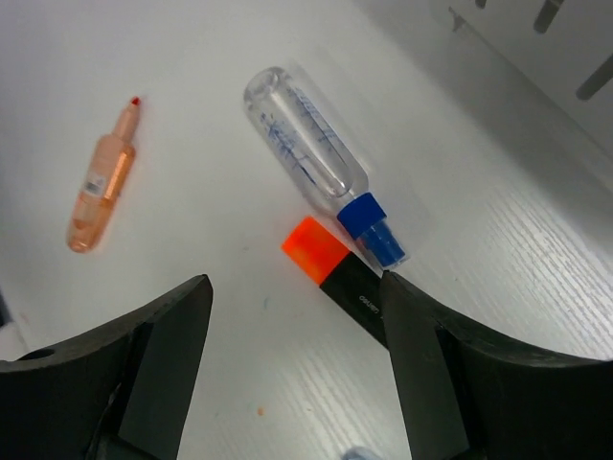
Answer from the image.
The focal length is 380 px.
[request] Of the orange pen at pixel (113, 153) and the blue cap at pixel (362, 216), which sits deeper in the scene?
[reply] It's the orange pen.
